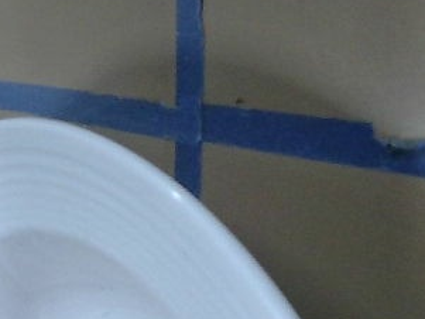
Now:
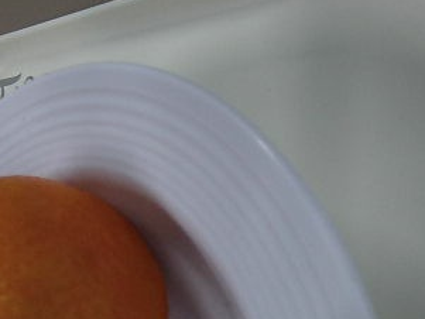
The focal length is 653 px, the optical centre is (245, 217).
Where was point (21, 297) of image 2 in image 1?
out of view
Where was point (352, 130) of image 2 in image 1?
out of view
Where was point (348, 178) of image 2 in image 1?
out of view
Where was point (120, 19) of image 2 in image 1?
out of view
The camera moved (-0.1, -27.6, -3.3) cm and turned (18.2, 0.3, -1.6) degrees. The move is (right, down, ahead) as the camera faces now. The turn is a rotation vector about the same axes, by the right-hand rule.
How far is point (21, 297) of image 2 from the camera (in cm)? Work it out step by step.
Same point in image 1: out of view, so can't triangulate
Estimated depth ≈ 14.4 cm
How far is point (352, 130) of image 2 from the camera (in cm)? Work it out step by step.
Same point in image 1: out of view, so can't triangulate
Estimated depth ≈ 19.3 cm
